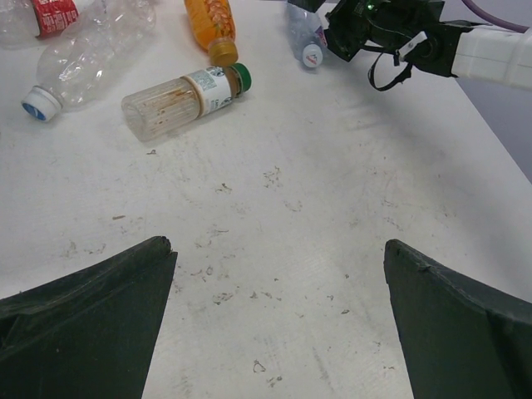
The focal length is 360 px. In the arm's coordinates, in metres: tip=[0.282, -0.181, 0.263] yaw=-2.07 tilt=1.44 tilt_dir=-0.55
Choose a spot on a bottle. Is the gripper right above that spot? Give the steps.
Bottle: pixel (167, 105)
Spot straight below the gripper: (190, 343)
Gap right in the picture ≈ -0.070 m
Gap up in the picture ≈ 0.245 m
Picture right, in the arm's axes = (cos(yaw), sin(yaw)) = (cos(-2.07), sin(-2.07)) = (-0.479, -0.878)
Picture up, in the arm's axes = (-sin(yaw), cos(yaw)) = (0.878, -0.479)
Move = gap right * picture right + gap up * picture up = -0.070 * (-0.479, -0.878) + 0.245 * (0.878, -0.479) = (0.249, -0.056) m
New position = tip + move = (0.282, -0.181) + (0.249, -0.056) = (0.531, -0.237) m
Length of the move = sqrt(0.249^2 + (-0.056)^2) = 0.255 m
Lined up (within 0.02 m)? 0.255 >= 0.02, so no
